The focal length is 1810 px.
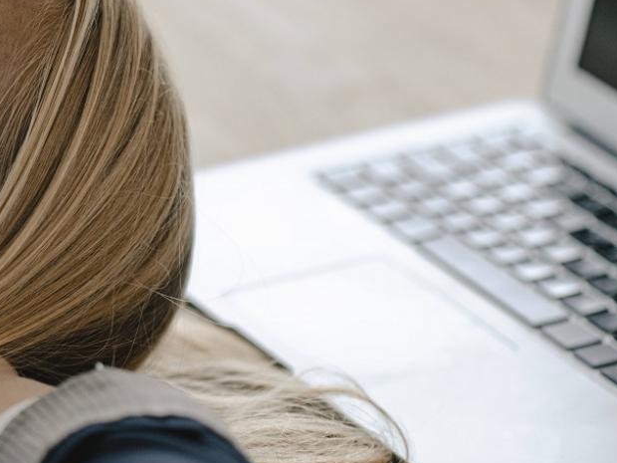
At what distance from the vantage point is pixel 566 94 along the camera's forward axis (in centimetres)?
129

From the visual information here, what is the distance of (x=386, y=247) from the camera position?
117 cm

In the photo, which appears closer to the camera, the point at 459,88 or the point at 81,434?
the point at 81,434

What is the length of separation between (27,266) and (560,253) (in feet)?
1.23

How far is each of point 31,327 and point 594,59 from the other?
0.50 meters

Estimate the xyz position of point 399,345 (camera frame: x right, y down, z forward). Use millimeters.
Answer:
(53, 66, 1073)

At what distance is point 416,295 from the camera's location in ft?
3.68

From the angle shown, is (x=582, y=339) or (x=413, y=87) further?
(x=413, y=87)

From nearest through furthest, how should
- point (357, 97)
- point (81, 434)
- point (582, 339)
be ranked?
point (81, 434)
point (582, 339)
point (357, 97)

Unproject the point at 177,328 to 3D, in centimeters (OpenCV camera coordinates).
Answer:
(-8, 6, 110)

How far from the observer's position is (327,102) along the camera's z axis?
137 centimetres

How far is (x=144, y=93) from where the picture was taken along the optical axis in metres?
0.98

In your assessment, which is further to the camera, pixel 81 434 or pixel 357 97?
pixel 357 97

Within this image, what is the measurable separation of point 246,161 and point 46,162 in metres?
0.33

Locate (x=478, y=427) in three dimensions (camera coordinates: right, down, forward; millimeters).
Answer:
(91, 106, 1001)

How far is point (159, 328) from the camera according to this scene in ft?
3.29

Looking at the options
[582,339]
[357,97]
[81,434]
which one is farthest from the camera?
[357,97]

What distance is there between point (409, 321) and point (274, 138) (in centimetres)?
26

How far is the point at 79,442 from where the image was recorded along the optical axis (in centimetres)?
82

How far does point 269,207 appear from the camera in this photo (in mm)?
1201

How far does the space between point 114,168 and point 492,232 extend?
31 centimetres

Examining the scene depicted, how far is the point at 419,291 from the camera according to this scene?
1.12 meters

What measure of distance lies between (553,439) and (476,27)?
22.5 inches
